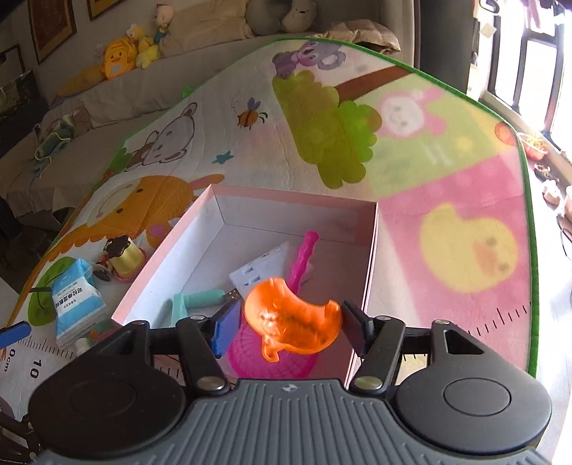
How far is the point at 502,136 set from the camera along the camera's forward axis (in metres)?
0.27

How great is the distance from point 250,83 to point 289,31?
682 mm

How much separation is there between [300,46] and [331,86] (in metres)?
0.17

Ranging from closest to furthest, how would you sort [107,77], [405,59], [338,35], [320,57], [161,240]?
[161,240] < [320,57] < [338,35] < [405,59] < [107,77]

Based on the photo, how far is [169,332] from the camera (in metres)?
0.08

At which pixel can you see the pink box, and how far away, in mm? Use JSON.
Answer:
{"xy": [297, 202], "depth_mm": 285}

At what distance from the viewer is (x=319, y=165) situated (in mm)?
404

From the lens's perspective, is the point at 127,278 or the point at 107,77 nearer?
the point at 127,278

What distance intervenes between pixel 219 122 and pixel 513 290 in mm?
614

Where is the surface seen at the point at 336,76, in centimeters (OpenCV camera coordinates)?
(8.3, -28.9, 40.0)

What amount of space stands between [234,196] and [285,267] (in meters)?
0.11

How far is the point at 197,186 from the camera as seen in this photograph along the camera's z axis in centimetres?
43.4

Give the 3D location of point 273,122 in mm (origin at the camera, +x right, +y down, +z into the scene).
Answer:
(-29, -222, 463)

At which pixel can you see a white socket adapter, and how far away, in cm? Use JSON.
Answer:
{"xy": [263, 268], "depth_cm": 27.3}

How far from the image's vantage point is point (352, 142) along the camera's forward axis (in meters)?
0.38

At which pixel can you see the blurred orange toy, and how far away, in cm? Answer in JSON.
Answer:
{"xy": [291, 327], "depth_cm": 12.4}

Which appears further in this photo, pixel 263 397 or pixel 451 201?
pixel 451 201

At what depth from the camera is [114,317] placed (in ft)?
0.61

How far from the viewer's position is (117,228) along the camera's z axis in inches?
14.82

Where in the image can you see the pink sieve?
[286, 358]

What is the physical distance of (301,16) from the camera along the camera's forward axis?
0.83 meters
